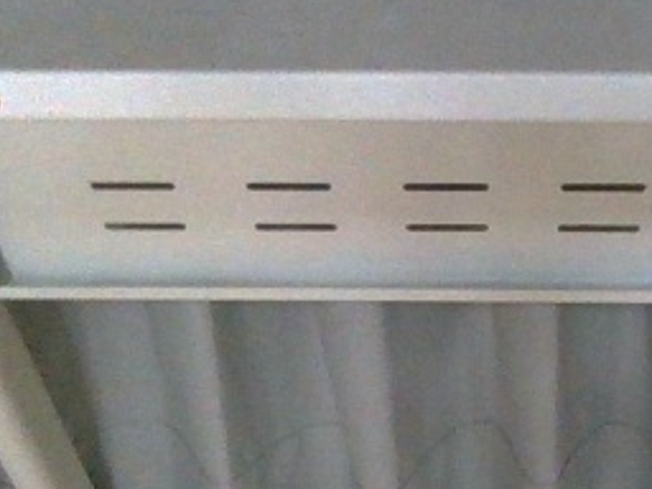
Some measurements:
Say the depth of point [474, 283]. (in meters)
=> 0.569
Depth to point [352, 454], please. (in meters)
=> 0.719
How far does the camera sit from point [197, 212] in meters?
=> 0.566
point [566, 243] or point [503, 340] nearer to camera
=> point [566, 243]
